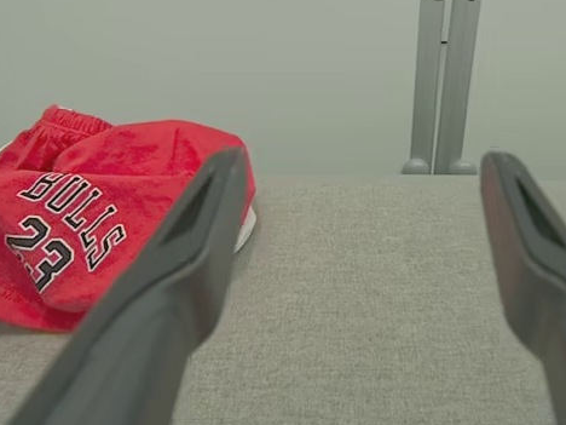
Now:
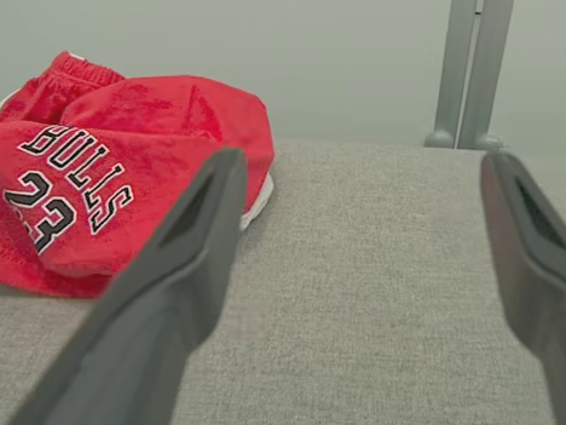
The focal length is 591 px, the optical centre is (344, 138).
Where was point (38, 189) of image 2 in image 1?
[37, 232]
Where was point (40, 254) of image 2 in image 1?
[41, 293]
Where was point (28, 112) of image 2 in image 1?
[21, 162]
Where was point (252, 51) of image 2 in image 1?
[230, 92]
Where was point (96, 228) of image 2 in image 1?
[92, 265]
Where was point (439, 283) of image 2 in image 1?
[412, 298]
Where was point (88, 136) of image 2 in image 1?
[82, 180]
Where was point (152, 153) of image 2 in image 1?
[142, 193]
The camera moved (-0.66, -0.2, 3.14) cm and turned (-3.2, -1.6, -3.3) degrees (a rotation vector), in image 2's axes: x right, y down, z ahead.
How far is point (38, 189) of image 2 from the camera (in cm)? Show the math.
In image 1: (37, 232)
Lens distortion: small
Corrected for the turn = (37, 232) rotated by (3.2, 1.6, 3.3) degrees = (56, 180)
Shift in x = 56 - 38 = 18 px
Pixels from centre = 56 - 344 = -288 px
Depth = (focal length * move right - pixels from centre * move ahead) / shift = (591 * (-0.66) - (-288) * 3.14) / 18 = (-390.06 - (-904.32)) / 18 = 514.26 / 18 = 28.6 cm
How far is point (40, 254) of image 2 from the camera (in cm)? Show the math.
In image 1: (41, 293)
Lens distortion: small
Corrected for the turn = (41, 293) rotated by (3.2, 1.6, 3.3) degrees = (58, 240)
Shift in x = 58 - 40 = 18 px
Pixels from centre = 58 - 344 = -286 px
Depth = (focal length * move right - pixels from centre * move ahead) / shift = (591 * (-0.66) - (-286) * 3.14) / 18 = (-390.06 - (-898.04)) / 18 = 507.98 / 18 = 28.2 cm
